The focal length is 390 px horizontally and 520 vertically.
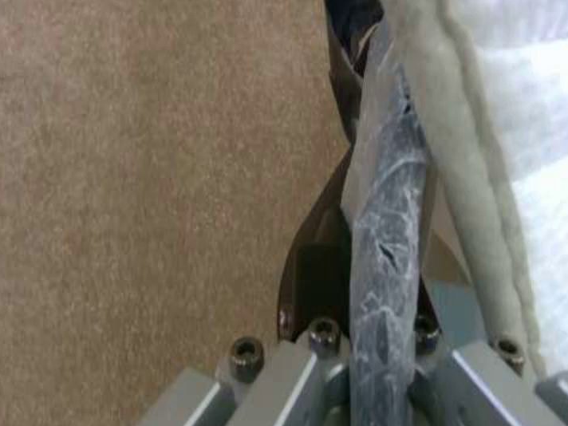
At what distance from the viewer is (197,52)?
489 mm

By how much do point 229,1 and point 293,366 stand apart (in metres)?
0.493

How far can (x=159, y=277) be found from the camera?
40.1 cm

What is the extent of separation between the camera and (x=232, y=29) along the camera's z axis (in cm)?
50.3

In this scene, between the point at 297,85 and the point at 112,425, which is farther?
the point at 297,85

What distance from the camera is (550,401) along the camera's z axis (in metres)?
0.076

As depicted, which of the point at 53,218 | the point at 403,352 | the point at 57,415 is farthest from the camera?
the point at 53,218

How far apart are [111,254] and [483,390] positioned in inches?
15.45

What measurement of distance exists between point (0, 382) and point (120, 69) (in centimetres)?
27.2

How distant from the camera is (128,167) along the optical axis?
0.436 meters

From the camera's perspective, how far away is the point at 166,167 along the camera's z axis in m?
0.439

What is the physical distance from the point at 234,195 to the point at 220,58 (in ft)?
0.458

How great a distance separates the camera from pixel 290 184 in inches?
17.41

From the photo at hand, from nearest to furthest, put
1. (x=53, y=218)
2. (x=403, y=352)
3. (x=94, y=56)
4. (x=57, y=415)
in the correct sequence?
(x=403, y=352) → (x=57, y=415) → (x=53, y=218) → (x=94, y=56)

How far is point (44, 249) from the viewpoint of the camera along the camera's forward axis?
0.402 meters

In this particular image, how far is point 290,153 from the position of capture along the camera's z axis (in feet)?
1.491

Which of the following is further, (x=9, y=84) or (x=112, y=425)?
(x=9, y=84)

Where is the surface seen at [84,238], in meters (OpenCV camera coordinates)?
(-0.200, 0.020, 0.408)

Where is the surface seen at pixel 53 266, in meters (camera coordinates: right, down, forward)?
(-0.226, 0.040, 0.397)

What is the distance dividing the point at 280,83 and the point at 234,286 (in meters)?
0.197

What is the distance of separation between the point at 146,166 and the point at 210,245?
3.86 inches

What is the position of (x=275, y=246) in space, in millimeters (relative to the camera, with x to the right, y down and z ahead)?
(-8, 27, 420)
